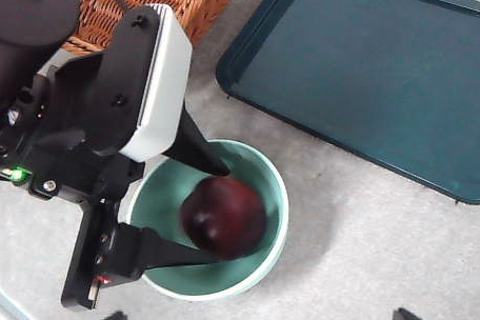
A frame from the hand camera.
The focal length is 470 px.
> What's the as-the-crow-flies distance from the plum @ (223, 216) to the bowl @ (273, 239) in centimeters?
4.5
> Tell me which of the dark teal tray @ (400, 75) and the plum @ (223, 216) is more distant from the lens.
dark teal tray
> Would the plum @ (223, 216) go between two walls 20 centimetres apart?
yep
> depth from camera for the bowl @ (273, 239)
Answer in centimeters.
34.4
